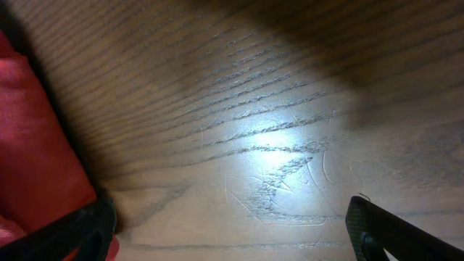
- How far do the fingertips need to slide left or right to match up with the red fabric seen at column 46, row 187 (inches)? Answer in a sentence.
- I'd say 4.8 inches to the left.
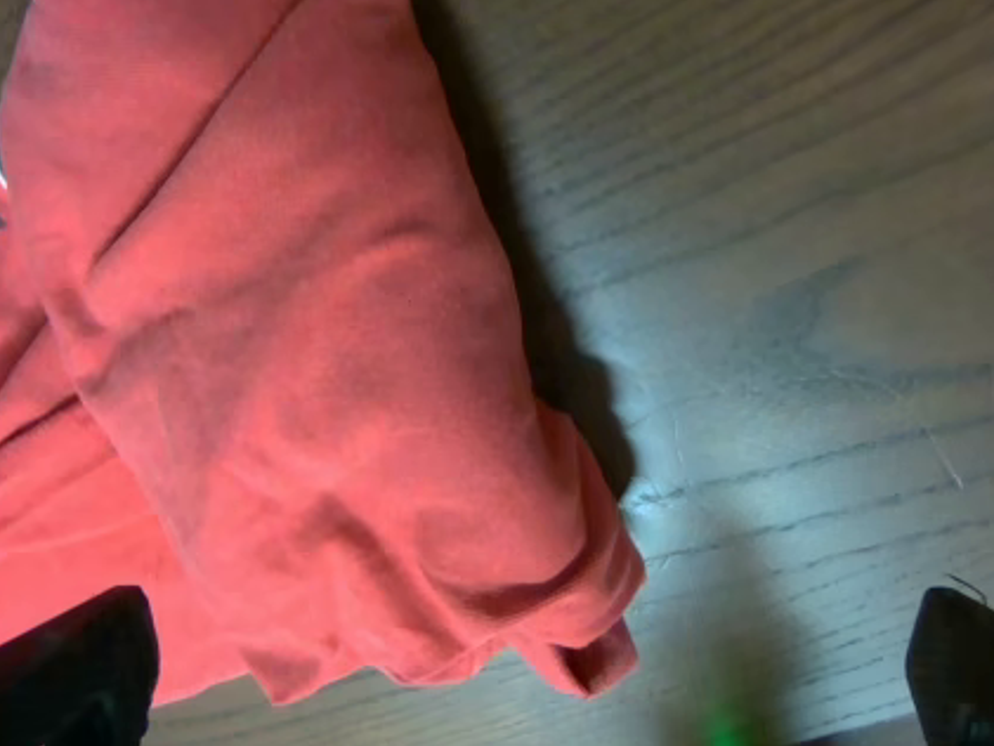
- How far do the fingertips need to slide left or right to match up with the red fabric seen at column 154, row 376 (inches)? Answer in a sentence.
- I'd say 3.4 inches to the left.
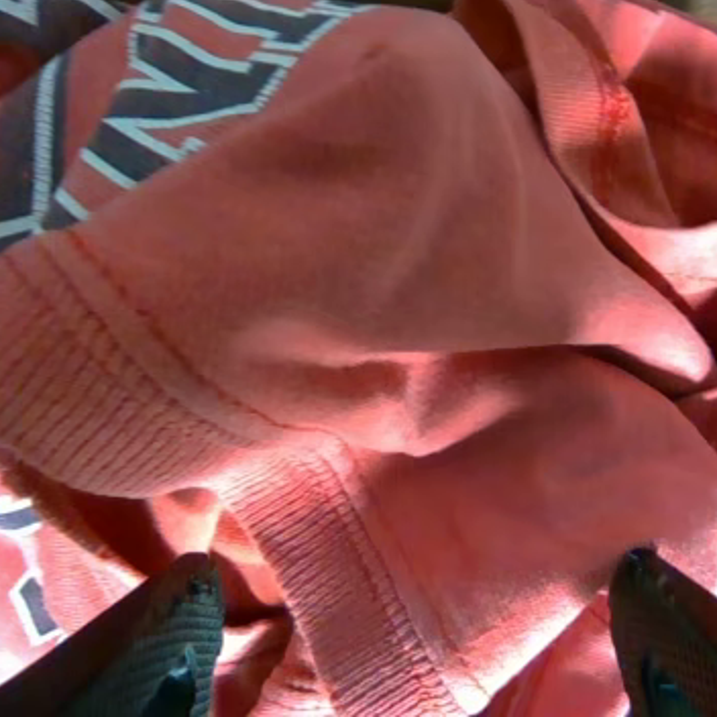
- How far do the fingertips need to slide left or right to match up with the ribbed hem seen at column 13, row 359 (inches)? Answer in a sentence.
- I'd say 1.5 inches to the left.
